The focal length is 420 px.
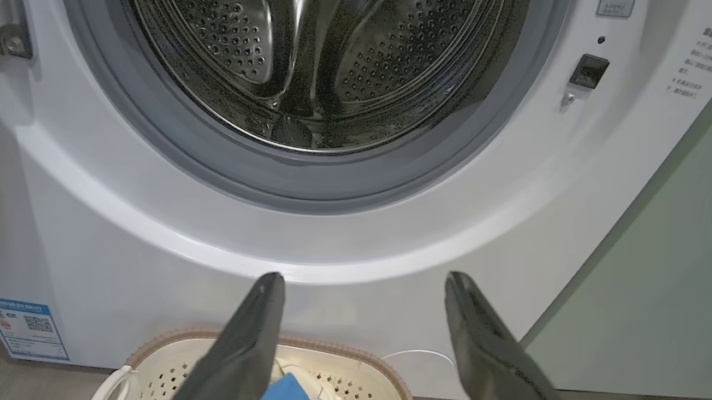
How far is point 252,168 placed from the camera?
0.365 metres

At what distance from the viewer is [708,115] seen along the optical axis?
313mm

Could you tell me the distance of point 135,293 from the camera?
1.380 ft

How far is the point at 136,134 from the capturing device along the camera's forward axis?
1.096 ft

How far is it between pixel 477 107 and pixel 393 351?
306mm

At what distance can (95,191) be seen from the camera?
1.161 ft

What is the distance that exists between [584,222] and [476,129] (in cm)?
14.1

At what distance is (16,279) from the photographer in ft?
1.339

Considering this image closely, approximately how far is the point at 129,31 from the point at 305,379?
363 millimetres

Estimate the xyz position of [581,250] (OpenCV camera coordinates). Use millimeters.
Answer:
(217, 49, 395)

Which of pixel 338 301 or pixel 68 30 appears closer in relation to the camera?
pixel 68 30

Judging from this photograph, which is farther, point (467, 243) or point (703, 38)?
point (467, 243)

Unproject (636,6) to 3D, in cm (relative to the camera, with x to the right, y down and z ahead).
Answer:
(18.9, -13.1, 28.0)

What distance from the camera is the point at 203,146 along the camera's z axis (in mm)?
345

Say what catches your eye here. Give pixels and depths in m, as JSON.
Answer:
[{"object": "blue QR label", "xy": [26, 327], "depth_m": 0.455}]

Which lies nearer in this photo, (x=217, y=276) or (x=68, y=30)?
(x=68, y=30)

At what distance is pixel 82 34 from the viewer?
285 mm

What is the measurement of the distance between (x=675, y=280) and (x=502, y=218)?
0.740ft
